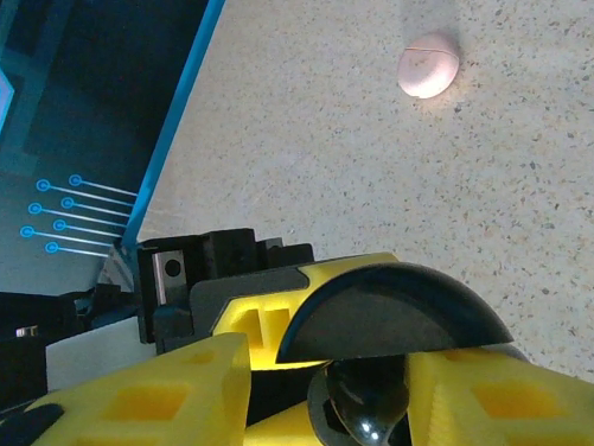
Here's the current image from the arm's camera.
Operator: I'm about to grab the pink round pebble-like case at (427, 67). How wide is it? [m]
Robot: 0.046m or so.
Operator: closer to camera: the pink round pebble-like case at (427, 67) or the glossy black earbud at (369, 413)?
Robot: The glossy black earbud is closer to the camera.
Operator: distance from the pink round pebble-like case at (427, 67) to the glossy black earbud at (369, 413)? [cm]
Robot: I'd say 28.5cm.
